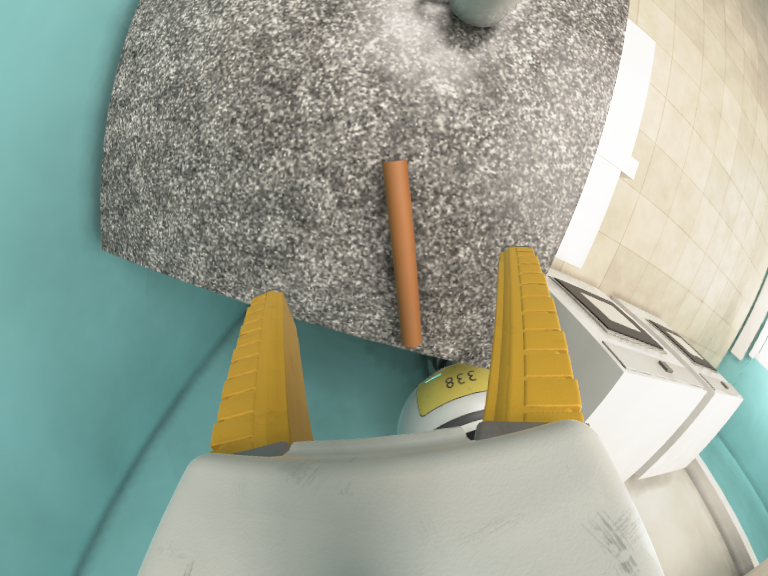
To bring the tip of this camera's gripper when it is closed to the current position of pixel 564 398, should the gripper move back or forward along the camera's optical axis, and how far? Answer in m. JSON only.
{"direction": "back", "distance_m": 0.111}

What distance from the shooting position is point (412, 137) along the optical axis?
11.50 inches

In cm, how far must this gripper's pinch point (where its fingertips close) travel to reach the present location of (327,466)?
12.7

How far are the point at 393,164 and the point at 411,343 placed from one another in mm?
211

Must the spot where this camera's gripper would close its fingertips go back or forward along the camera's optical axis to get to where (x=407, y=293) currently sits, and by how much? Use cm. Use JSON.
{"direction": "forward", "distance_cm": 17.2}

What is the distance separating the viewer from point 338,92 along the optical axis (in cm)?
27.2

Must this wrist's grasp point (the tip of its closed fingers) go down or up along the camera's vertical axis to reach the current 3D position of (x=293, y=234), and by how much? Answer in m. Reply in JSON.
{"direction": "up", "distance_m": 0.064}

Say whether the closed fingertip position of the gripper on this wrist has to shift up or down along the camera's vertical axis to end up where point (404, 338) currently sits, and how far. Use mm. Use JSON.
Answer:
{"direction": "down", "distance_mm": 62}

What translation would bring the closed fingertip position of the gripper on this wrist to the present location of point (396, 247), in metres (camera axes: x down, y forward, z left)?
(-0.044, 0.152, -0.009)

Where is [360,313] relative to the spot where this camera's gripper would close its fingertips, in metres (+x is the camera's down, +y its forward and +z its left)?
(0.031, 0.214, 0.034)

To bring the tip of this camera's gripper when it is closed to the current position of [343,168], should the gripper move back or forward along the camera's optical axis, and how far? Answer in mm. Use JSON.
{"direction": "forward", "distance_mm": 139}

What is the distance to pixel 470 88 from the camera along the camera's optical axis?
10.45 inches

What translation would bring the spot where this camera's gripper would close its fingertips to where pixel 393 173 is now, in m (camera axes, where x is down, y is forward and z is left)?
(-0.114, 0.117, -0.005)

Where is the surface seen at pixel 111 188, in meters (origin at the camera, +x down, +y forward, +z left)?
(-0.151, 0.308, 0.412)

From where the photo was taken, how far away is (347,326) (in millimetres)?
391

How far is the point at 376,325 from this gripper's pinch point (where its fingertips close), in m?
0.226

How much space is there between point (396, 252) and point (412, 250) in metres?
0.017

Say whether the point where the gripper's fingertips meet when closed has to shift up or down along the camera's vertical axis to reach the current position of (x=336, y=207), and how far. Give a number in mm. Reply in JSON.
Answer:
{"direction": "up", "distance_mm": 91}

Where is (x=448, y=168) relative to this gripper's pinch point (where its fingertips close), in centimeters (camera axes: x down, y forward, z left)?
(-13.0, 13.6, -6.5)

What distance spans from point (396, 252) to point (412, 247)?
0.018 meters
